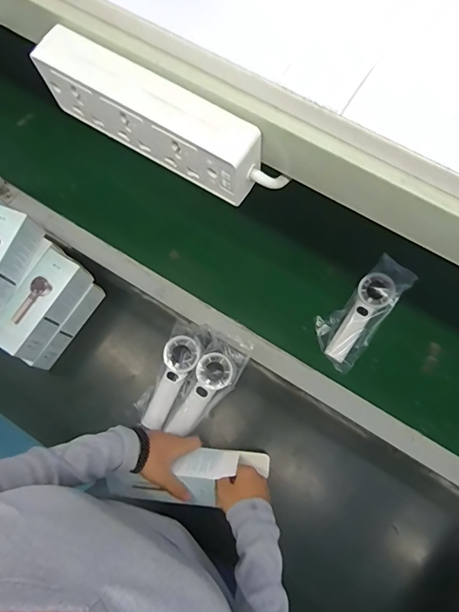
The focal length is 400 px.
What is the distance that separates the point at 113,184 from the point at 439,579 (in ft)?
3.012

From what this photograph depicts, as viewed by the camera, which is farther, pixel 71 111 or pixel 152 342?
pixel 152 342

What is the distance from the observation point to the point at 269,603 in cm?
41.5

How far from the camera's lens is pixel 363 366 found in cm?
66.9

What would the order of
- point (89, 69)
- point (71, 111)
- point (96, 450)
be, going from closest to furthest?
point (89, 69) → point (71, 111) → point (96, 450)

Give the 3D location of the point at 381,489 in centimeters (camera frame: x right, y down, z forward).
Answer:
(24.9, 30.2, 64.3)

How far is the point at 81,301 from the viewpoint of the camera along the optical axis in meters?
0.682

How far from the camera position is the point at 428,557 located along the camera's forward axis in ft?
2.032

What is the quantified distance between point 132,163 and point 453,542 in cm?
88.7

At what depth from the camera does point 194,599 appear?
0.901 feet

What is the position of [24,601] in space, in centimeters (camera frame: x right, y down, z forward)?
(-11.1, 16.0, 21.5)

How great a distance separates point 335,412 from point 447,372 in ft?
0.675

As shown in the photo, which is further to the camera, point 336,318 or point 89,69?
point 336,318

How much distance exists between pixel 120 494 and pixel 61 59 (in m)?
0.536

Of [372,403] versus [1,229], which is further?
[372,403]

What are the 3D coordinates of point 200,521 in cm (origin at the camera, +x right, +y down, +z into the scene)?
(-5.1, 38.1, 69.8)

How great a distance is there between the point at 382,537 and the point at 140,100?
702mm

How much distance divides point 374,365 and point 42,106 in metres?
0.845

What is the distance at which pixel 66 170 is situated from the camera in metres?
0.844

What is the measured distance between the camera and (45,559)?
248 millimetres

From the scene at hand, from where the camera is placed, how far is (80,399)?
695 mm

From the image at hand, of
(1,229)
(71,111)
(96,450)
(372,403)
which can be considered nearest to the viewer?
(71,111)

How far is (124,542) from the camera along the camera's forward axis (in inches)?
11.38
